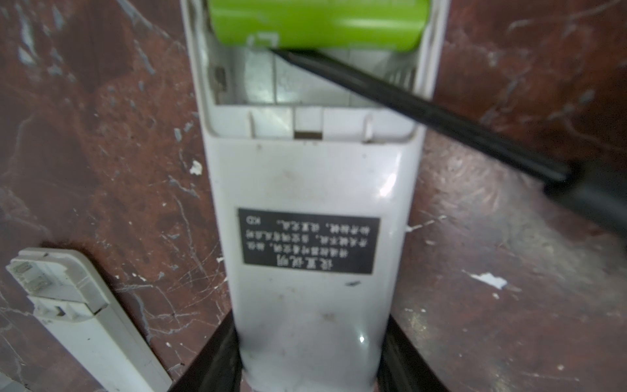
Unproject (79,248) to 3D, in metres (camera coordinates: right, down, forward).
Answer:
(-0.137, 0.029, 0.129)

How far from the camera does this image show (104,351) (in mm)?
139

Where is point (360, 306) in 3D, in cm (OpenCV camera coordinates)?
(1.4, 3.1, 6.6)

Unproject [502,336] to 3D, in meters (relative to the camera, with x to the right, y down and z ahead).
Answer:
(0.074, 0.051, 0.085)

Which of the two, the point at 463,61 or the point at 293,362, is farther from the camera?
the point at 293,362

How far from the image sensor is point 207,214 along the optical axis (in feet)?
0.309

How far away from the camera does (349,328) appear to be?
70 mm

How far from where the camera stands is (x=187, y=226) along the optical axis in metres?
0.100

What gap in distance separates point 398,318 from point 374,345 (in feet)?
0.083

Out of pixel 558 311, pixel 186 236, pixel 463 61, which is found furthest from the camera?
pixel 186 236

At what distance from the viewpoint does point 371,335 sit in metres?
0.071

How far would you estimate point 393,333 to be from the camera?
7.6cm

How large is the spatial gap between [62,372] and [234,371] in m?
0.316

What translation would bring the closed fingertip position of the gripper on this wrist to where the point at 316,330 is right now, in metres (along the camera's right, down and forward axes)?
(0.002, -0.010, -0.023)

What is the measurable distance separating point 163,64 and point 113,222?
84 mm

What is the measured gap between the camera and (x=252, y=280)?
66 millimetres

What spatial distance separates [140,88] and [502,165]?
4.62 inches

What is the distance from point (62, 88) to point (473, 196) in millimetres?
151

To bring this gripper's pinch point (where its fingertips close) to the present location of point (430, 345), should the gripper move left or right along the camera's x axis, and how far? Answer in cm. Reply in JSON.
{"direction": "right", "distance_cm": 5.2}

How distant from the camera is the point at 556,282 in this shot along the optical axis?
0.071 meters

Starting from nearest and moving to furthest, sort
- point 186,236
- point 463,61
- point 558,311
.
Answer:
1. point 463,61
2. point 558,311
3. point 186,236

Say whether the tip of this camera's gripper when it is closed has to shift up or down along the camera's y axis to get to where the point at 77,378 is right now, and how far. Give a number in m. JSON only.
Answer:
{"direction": "down", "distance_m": 0.133}

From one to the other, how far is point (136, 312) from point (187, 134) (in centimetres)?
13.3

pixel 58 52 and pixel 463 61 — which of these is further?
pixel 58 52

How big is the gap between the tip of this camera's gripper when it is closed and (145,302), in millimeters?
112

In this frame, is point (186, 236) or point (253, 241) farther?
point (186, 236)

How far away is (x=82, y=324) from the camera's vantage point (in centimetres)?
12.8
